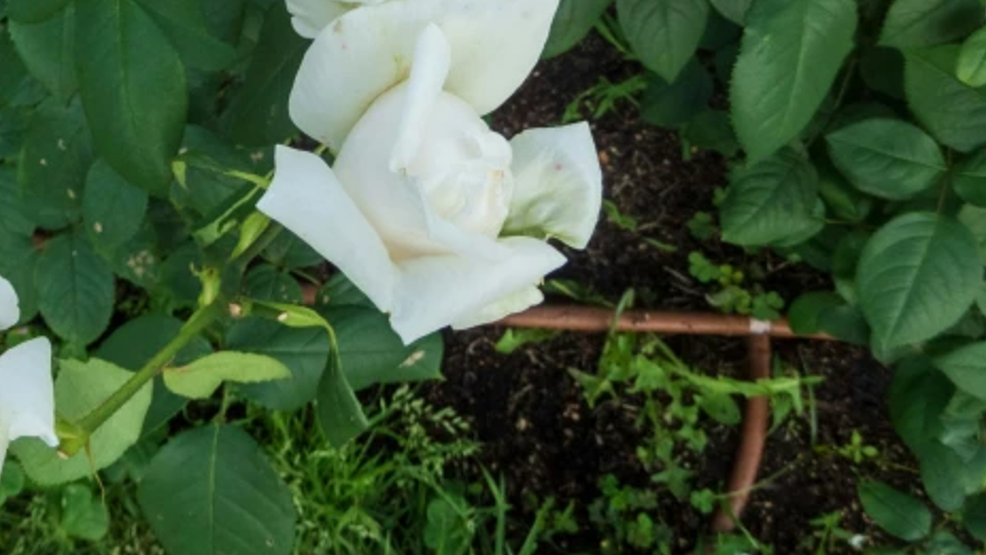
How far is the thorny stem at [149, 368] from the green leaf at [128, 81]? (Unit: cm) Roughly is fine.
around 8 centimeters
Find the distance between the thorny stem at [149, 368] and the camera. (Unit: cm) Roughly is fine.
around 39 centimeters
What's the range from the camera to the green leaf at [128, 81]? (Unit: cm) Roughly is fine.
around 42 centimeters
